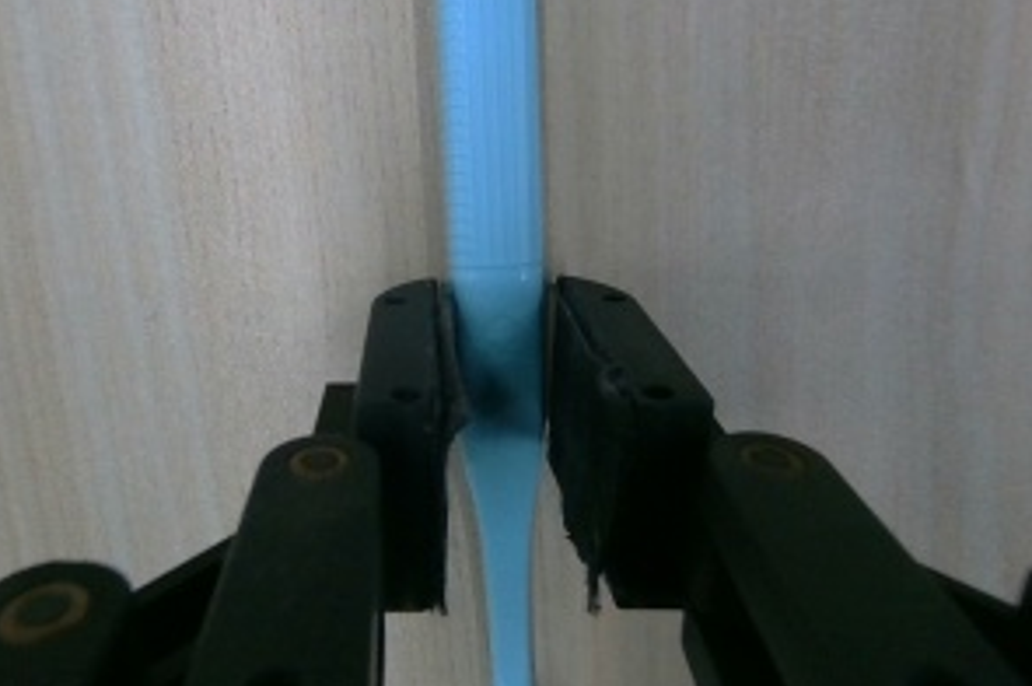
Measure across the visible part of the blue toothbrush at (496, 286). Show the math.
Actual size ≈ 1.1 cm
Opposite edges: (452, 287), (543, 285)
Size in the image = sqrt((543 - 452)^2 + (287 - 285)^2) = 91 px
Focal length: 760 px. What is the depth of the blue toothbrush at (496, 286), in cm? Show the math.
Distance = focal length * actual size / size in the image = 760 * 1.1 / 91 = 9.2 cm
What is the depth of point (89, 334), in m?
0.11
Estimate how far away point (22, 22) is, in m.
0.10
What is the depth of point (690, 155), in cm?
10.6
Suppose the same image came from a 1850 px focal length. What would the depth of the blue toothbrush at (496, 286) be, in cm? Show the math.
Distance = focal length * actual size / size in the image = 1850 * 1.1 / 91 = 22.4 cm
